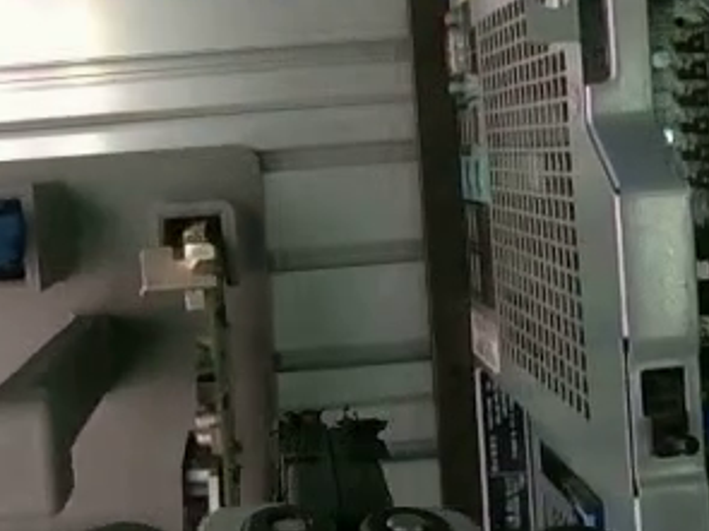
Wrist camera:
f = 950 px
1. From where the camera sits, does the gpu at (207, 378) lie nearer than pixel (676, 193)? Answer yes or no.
no
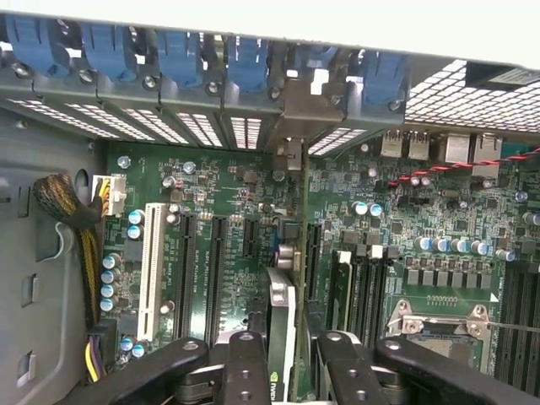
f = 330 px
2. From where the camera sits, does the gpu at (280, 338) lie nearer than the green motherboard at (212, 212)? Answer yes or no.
yes
